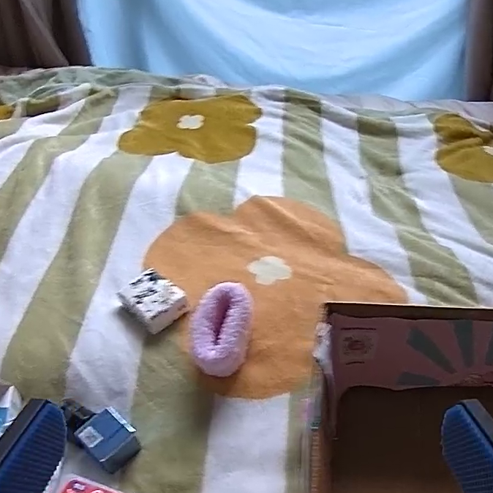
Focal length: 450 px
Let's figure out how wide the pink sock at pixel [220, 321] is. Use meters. 0.051 m
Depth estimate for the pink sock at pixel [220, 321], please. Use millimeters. 387 mm
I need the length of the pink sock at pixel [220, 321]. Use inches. 3.2 in
